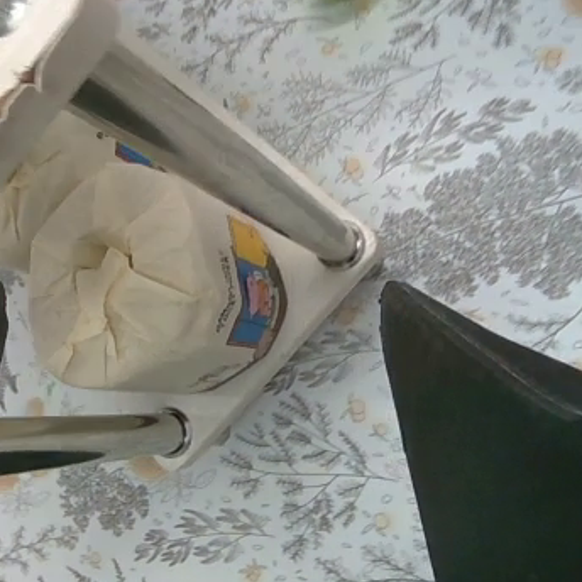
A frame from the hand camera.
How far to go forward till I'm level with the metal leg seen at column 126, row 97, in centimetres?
6.5 cm
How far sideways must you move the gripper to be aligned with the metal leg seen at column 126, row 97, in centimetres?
left 1.9 cm
